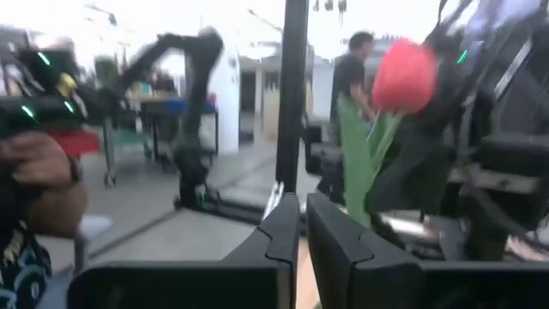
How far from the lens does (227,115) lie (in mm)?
4098

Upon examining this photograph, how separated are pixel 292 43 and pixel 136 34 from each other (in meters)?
3.72

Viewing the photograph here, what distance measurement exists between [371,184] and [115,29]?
13.552 ft

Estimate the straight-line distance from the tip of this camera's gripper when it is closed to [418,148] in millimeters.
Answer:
133

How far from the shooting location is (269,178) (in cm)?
353.7

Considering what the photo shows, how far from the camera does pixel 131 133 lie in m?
3.70

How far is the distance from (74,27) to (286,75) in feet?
12.57

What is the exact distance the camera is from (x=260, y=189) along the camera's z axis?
315.2 cm

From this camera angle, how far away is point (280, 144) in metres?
0.54

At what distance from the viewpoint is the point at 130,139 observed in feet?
11.81

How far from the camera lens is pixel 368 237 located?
0.07m

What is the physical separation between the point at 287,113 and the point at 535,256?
0.52m

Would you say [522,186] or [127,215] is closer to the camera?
[522,186]

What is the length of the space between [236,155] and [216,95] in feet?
3.38

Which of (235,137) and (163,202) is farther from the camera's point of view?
(235,137)

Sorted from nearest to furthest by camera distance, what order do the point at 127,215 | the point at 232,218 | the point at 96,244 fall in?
the point at 232,218
the point at 96,244
the point at 127,215

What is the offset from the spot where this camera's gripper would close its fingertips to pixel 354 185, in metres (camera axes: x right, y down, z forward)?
(0.039, 0.000, 0.064)

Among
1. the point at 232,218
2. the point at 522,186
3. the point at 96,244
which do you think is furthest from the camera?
the point at 96,244

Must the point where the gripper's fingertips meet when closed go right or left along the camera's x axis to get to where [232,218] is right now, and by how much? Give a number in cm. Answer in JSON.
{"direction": "left", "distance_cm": 10.6}

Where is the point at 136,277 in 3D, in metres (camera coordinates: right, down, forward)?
(-0.018, 0.016, 0.036)

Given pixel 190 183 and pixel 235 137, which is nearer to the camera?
pixel 190 183

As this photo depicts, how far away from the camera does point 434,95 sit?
22.3cm

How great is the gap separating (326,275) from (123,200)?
3.01m

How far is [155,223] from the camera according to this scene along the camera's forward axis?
227.0cm

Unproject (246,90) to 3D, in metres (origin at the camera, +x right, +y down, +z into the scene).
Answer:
(-0.498, -1.134, 4.845)

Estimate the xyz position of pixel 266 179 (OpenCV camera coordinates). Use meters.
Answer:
(-0.111, 0.296, 3.456)

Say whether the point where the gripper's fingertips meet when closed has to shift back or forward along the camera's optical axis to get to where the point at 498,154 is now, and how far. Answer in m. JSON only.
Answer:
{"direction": "forward", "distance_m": 0.084}
